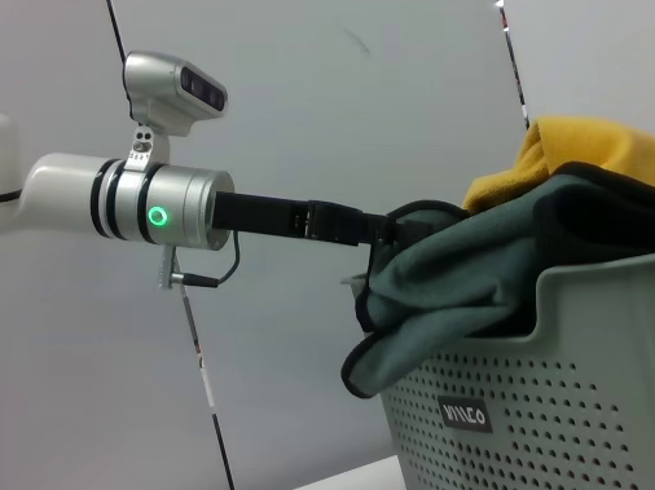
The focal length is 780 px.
**Find the depth of pixel (x=189, y=95). Tell me briefly.**
Relative to the camera, pixel (x=189, y=95) sits at a depth of 20.0 inches.

**Find the depth of pixel (x=449, y=242). Tell me briefly.**
Relative to the camera, pixel (x=449, y=242) sits at a depth of 17.2 inches.

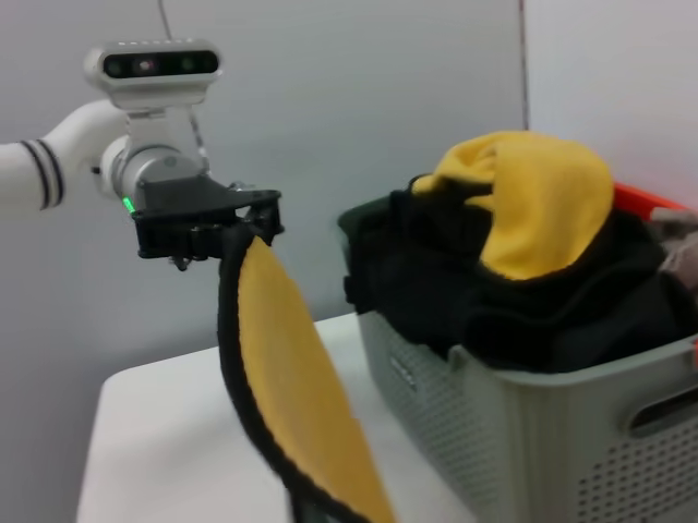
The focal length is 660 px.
**Find the depth of the table near (x=175, y=437). Tell me briefly.**
Relative to the camera, the table near (x=175, y=437) sits at a depth of 26.1 inches.

**Find the depth of the storage box near (x=545, y=437). Tell me briefly.**
Relative to the camera, the storage box near (x=545, y=437) sits at a depth of 16.1 inches.

